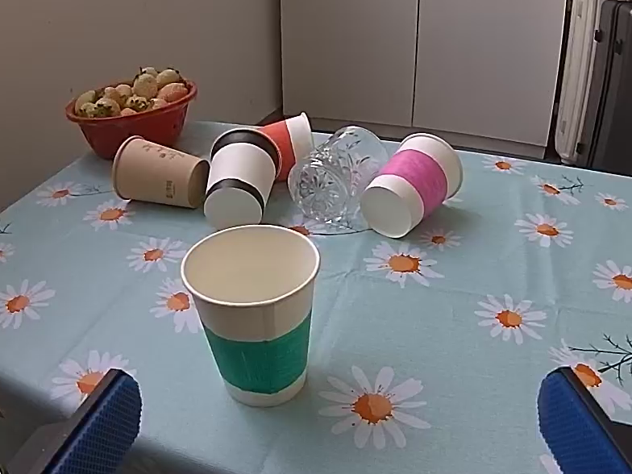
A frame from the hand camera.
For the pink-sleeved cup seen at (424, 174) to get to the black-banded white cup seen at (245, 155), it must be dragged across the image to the left.
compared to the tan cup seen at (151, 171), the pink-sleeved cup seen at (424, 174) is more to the right in this shot.
